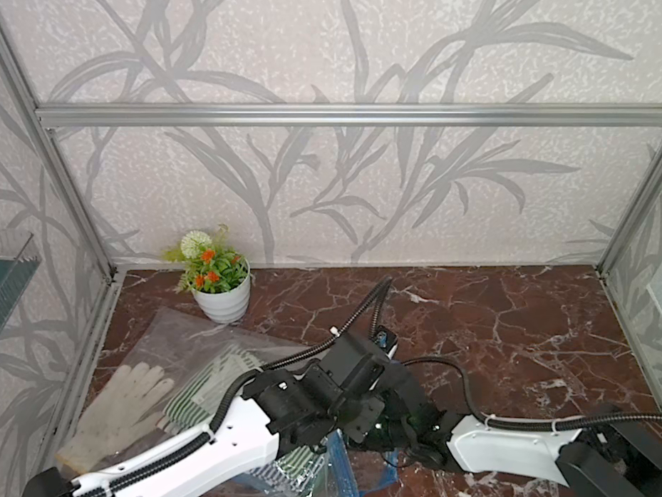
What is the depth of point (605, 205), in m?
1.150
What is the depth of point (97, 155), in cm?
104.6
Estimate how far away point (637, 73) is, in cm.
93.0
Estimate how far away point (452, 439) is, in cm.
65.8
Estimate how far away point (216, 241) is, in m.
1.070
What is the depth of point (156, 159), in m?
1.052
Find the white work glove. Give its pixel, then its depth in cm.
(132, 390), 101.6 cm
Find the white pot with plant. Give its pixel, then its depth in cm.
(216, 274), 100.4 cm
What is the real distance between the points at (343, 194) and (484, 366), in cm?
46.6
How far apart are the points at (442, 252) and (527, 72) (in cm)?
43.4
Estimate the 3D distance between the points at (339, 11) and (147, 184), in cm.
52.1
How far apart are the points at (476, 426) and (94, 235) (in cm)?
93.9
